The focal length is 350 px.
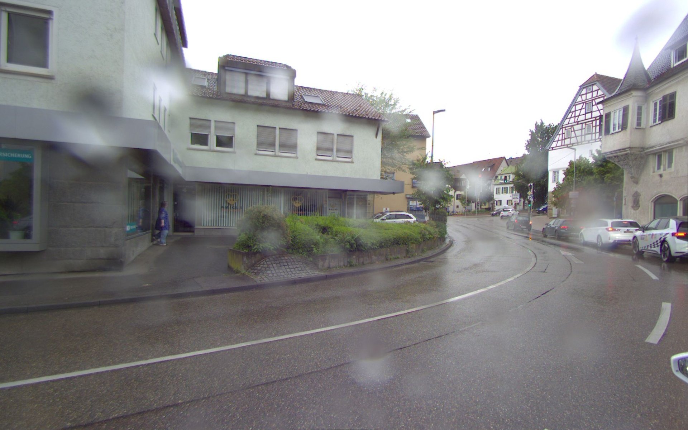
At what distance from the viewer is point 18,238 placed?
777 centimetres

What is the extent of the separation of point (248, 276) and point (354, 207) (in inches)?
519

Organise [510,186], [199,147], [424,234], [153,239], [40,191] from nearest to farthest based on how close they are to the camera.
[40,191] < [153,239] < [424,234] < [199,147] < [510,186]

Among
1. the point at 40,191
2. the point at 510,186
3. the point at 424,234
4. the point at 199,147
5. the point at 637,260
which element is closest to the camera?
the point at 40,191

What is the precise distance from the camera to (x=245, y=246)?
9.57m

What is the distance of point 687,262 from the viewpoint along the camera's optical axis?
11.6 m

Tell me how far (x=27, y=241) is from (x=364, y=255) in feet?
28.2

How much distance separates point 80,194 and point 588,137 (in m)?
57.1

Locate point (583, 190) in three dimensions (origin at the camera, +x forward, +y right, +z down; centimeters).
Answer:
(4070, 2730, -297)

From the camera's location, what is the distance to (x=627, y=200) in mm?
24123

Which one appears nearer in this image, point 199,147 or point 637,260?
point 637,260

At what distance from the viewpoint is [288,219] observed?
34.6ft

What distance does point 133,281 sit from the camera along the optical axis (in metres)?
7.60

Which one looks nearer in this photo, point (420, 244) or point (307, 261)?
point (307, 261)

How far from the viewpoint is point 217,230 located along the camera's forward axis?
1798cm

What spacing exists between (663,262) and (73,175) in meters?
17.6

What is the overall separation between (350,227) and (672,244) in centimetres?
1082

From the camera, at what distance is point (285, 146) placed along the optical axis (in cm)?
1913

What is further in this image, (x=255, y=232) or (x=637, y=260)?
(x=637, y=260)

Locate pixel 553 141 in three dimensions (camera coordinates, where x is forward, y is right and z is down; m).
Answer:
(53.42, 31.33, -11.11)

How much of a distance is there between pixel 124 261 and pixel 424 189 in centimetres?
1393

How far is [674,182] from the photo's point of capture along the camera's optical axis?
65.6 feet

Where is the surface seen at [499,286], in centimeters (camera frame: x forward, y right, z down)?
(783, 340, 148)
